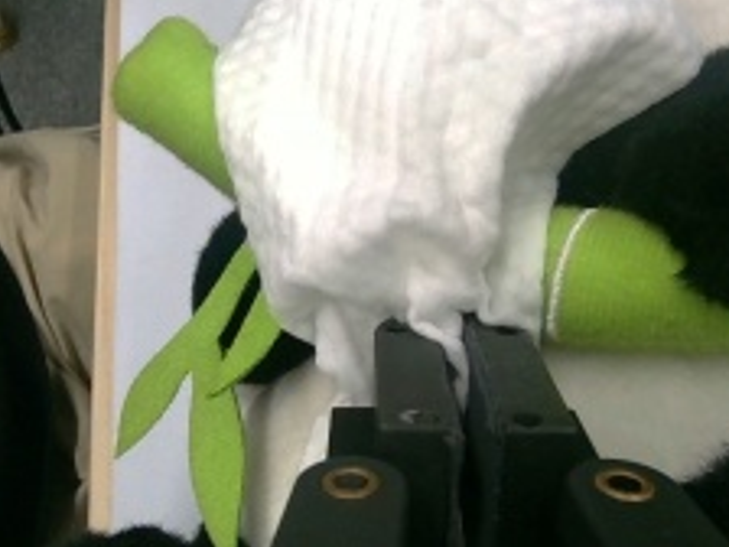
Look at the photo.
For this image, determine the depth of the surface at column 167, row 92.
14.4 centimetres
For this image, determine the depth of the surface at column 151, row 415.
19.5 centimetres
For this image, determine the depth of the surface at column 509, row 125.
9.0 centimetres
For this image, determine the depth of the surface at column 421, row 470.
7.5 centimetres
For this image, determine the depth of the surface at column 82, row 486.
31.3 centimetres
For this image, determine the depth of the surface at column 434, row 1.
9.0 centimetres
